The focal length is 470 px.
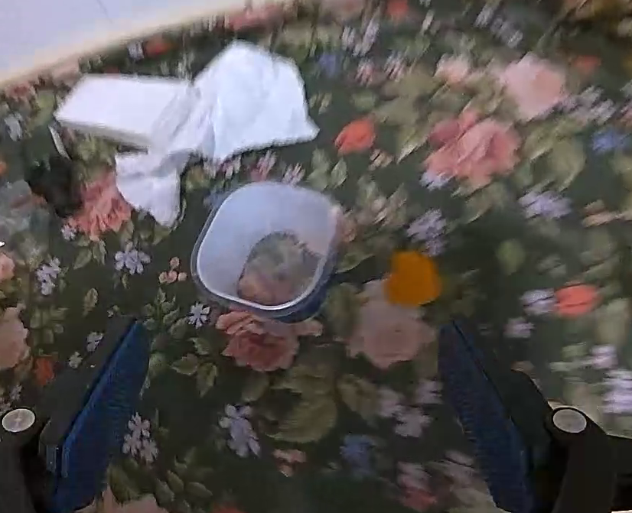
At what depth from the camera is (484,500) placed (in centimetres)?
19.3

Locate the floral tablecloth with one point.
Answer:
[502,345]

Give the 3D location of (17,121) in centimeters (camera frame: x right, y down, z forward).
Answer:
(-30.1, -13.0, 39.0)

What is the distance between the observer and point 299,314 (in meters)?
0.24

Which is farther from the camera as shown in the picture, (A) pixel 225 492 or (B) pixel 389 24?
(B) pixel 389 24

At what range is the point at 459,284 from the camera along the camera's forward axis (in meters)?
0.24

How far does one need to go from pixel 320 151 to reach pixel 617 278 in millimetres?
200

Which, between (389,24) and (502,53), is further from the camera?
(389,24)

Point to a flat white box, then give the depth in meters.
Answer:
[116, 110], 0.320 meters

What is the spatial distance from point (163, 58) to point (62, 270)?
0.645 feet

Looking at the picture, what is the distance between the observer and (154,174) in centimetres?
29.1

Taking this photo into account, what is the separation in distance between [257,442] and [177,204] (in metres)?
0.16

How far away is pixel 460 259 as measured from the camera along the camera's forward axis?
24.9 centimetres

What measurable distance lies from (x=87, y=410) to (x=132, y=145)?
0.989 feet

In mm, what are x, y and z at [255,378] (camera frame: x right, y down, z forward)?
(-32, 65, 243)

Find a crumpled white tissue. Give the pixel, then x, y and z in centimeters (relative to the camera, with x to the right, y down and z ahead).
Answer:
(227,121), at (-5.8, -8.9, 29.8)

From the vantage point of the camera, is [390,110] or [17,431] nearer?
[17,431]

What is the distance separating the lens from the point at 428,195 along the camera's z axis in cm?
27.0

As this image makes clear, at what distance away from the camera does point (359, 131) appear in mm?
302

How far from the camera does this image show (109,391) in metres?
0.09

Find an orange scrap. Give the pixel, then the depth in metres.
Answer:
(415, 278), 0.250 metres
